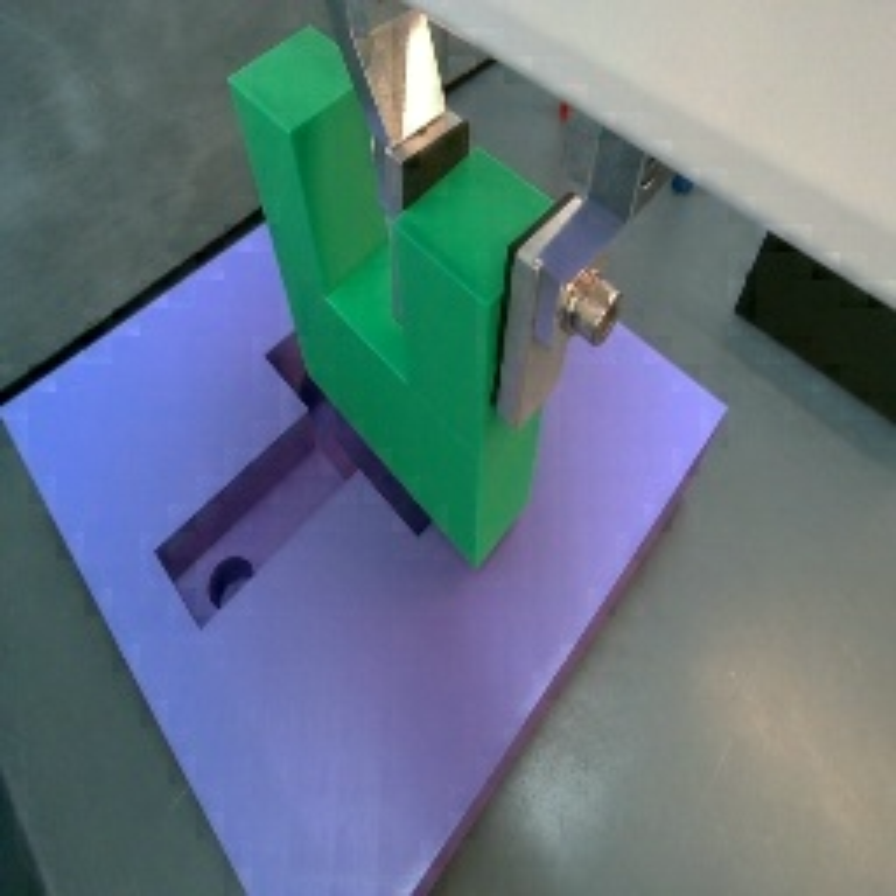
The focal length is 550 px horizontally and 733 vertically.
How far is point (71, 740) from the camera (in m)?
0.228
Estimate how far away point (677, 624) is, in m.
0.253
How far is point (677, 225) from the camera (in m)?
0.388
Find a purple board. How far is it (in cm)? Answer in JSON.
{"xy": [351, 715], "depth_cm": 18.2}
